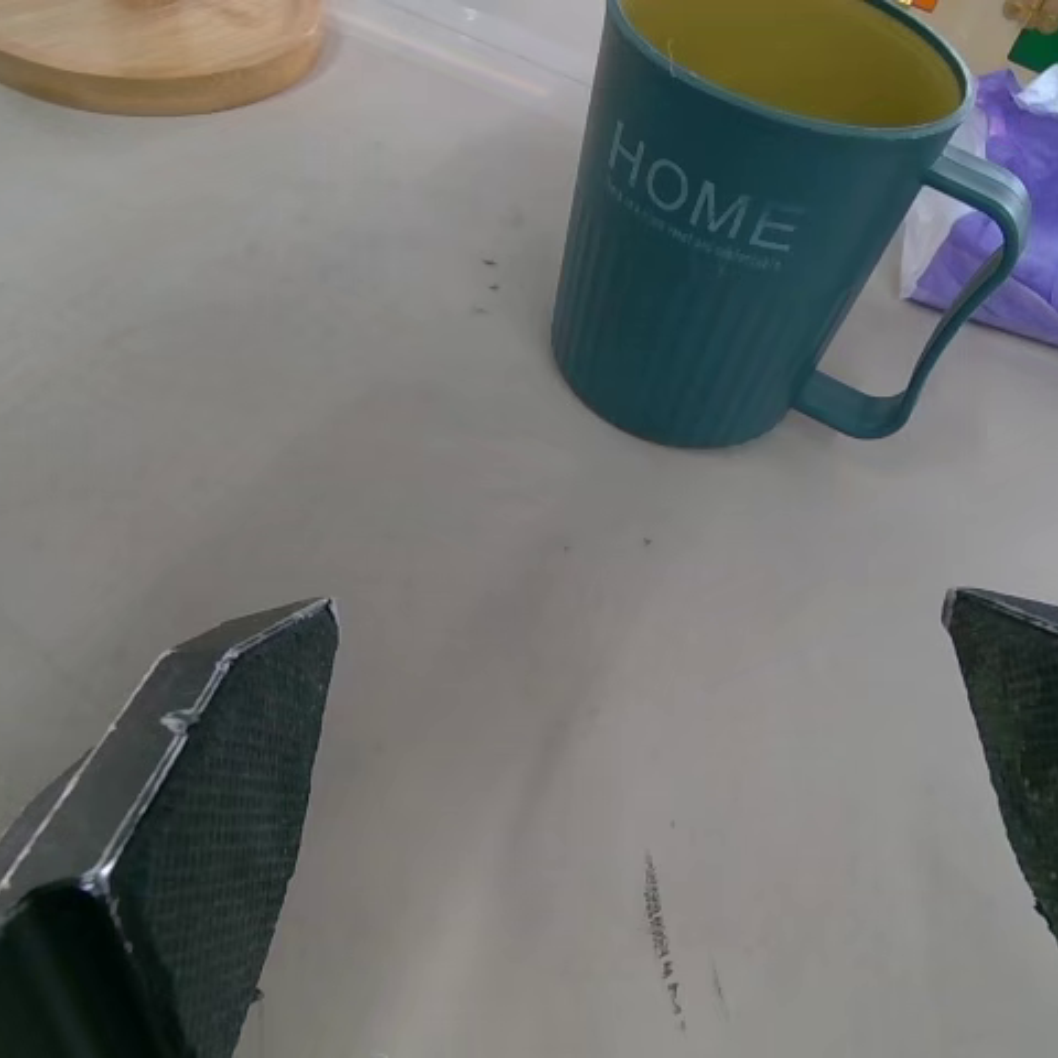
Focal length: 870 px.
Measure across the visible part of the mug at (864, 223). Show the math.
Real span ≈ 9.8 cm
Opposite edges: (571, 223), (1026, 223)
Apparent span = 1026 - 571 = 455 px
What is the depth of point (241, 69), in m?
0.283
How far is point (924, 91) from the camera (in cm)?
19.1
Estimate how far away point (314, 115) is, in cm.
28.9
